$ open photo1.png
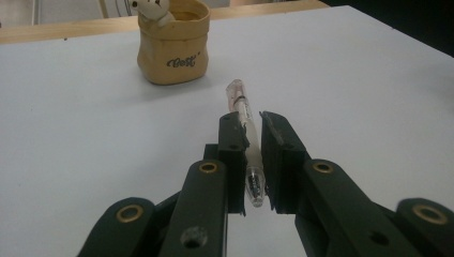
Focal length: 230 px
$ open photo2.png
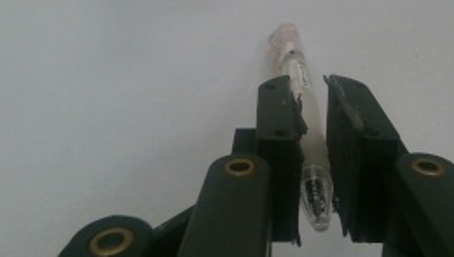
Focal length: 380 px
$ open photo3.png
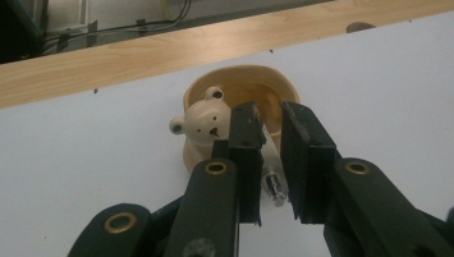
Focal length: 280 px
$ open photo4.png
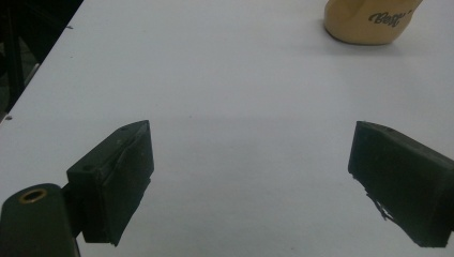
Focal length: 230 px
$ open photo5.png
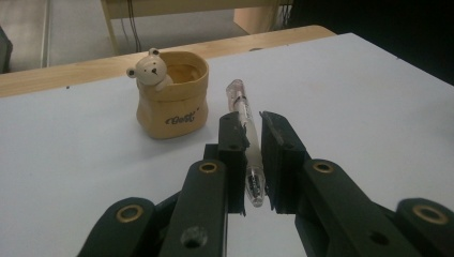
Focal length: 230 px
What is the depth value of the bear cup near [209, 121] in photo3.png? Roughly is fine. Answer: The camera is 15 cm from the bear cup near [209, 121] in photo3.png.
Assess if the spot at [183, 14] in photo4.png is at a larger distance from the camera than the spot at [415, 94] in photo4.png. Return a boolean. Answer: true
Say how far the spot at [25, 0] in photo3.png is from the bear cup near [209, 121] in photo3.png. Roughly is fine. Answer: That's roughly 156 cm.
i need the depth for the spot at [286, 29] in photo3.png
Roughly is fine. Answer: Looks like 38 cm.
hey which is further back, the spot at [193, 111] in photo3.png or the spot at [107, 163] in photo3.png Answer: The spot at [107, 163] in photo3.png is the farther one.
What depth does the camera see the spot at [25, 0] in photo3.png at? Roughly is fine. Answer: I'd say 128 cm.
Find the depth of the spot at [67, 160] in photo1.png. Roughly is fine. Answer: Roughly 20 cm.
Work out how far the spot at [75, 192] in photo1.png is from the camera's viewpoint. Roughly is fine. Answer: Around 18 cm.
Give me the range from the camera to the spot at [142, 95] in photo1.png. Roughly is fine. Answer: Close to 26 cm.
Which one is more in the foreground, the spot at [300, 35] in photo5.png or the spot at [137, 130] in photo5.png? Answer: The spot at [137, 130] in photo5.png sits closer.
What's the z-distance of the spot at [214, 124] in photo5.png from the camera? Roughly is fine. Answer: 30 cm.
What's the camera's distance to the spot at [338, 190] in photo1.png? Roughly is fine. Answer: I'd estimate 6 cm.
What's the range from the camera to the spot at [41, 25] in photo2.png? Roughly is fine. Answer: I'd say 22 cm.
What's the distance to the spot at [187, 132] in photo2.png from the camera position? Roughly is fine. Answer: Around 17 cm.
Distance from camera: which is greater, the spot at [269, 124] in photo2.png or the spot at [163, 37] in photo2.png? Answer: The spot at [163, 37] in photo2.png is farther.
